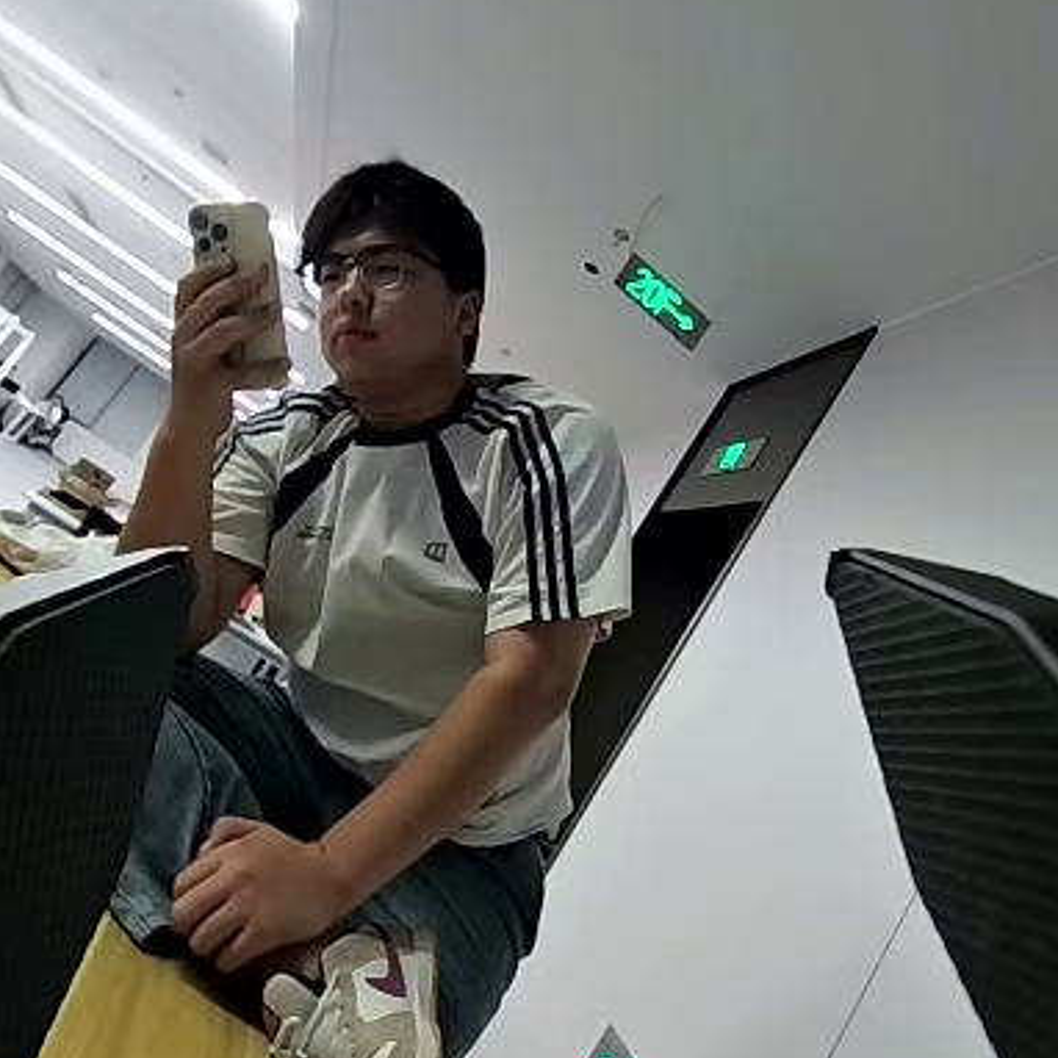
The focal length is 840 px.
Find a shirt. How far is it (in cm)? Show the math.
Pixel: (402, 547)
Edge pixels: (266, 627), (610, 430)
Span in pixels = √((610 − 266)² + (627 − 430)²) = 396 px
Actual span ≈ 45.5 cm
Depth = focal length × actual span ÷ span in pixels = 840 × 45.5 ÷ 396 = 96.5 cm
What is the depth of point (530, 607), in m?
0.839
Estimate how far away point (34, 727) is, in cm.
7.1
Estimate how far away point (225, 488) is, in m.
0.948
